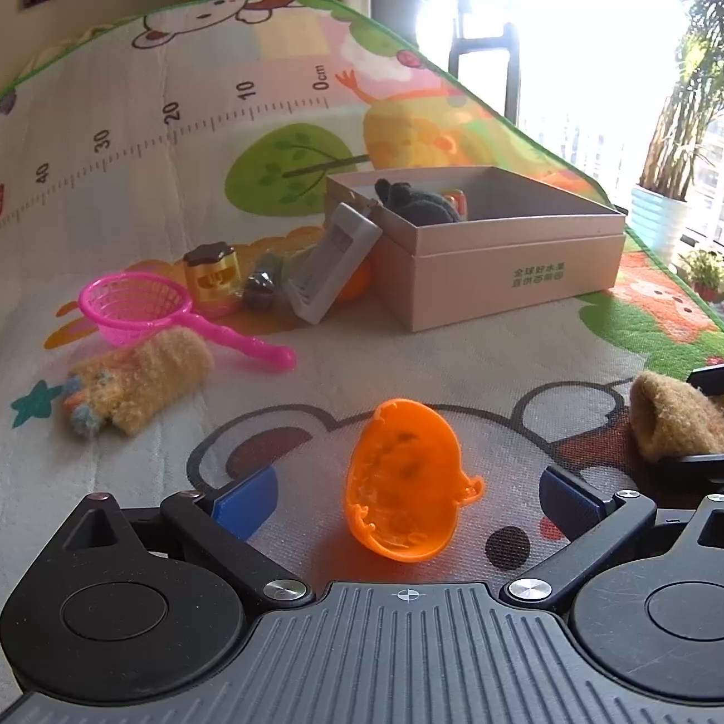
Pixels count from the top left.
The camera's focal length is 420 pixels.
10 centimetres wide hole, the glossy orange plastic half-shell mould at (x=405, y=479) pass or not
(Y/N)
Y.
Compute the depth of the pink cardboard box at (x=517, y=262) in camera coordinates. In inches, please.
Around 10.4 inches.
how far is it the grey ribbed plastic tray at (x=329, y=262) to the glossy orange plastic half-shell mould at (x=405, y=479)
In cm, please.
Around 16.0 centimetres.
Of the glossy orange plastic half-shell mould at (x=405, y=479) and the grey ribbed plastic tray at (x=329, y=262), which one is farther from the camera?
The grey ribbed plastic tray.
